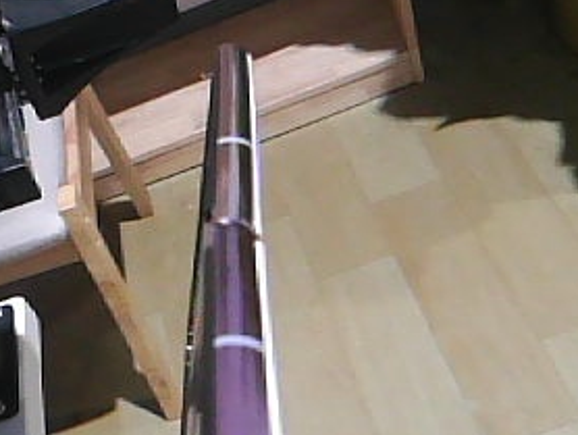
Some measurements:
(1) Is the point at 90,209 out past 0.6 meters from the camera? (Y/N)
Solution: Y.
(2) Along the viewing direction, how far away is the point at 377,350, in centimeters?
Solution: Estimated at 148.4 centimeters.
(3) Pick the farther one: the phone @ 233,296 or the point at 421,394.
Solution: The point at 421,394 is deeper.
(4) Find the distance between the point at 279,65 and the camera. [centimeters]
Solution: The point at 279,65 sits about 191.3 centimeters away.
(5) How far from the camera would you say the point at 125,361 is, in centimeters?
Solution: Its depth is about 156.5 centimeters.
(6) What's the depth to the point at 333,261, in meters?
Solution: Looks like 1.634 meters.
